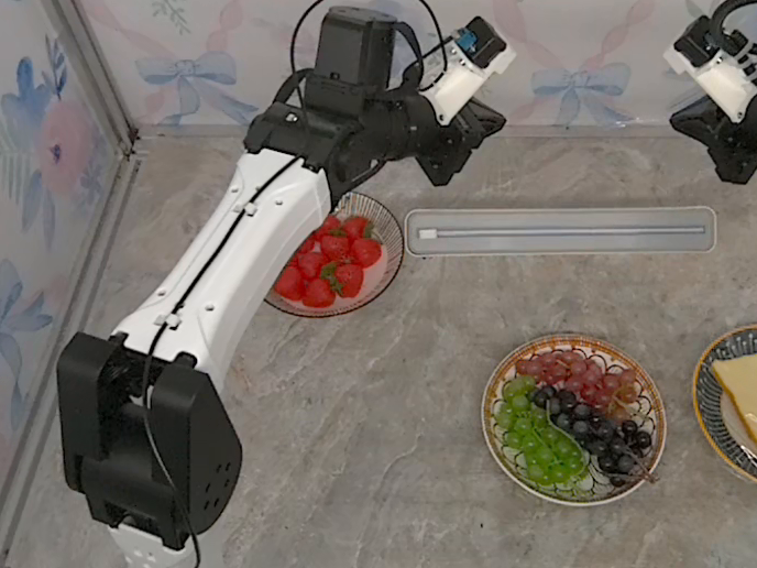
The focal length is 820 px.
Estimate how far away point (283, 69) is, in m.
1.192
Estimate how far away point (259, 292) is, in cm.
55.6
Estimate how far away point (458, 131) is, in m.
0.725
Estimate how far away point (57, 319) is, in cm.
108.4
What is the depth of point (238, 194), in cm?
57.4
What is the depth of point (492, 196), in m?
1.162
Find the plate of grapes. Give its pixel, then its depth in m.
(567, 421), 0.896 m
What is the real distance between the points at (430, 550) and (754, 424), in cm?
37.4
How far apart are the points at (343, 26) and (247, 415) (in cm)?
51.3
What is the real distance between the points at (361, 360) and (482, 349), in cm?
14.8
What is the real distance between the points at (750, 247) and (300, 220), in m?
0.724
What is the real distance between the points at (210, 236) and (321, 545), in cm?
45.1
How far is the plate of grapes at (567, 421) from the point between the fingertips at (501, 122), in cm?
33.3
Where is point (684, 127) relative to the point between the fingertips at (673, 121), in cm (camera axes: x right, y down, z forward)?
0.8, 0.7, -1.3
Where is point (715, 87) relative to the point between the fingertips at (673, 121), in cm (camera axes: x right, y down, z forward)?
1.0, -1.8, -10.8
